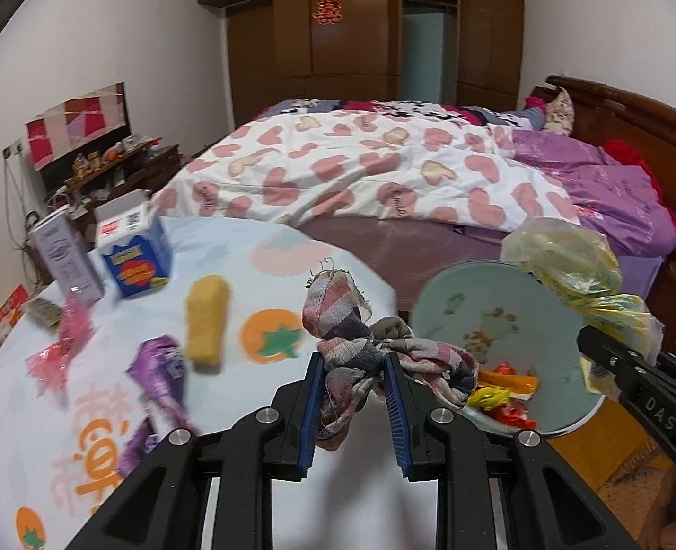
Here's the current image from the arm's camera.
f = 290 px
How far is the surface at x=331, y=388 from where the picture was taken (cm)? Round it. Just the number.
11
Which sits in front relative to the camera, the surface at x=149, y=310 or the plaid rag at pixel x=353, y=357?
plaid rag at pixel x=353, y=357
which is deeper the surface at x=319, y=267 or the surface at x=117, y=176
surface at x=117, y=176
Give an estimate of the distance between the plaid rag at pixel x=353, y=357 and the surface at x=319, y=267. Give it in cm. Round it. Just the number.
19
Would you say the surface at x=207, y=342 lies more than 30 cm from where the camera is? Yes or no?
no
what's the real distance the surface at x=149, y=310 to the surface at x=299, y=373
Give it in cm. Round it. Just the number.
19
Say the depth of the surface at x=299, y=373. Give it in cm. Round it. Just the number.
20
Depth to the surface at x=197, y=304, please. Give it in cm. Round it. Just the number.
22
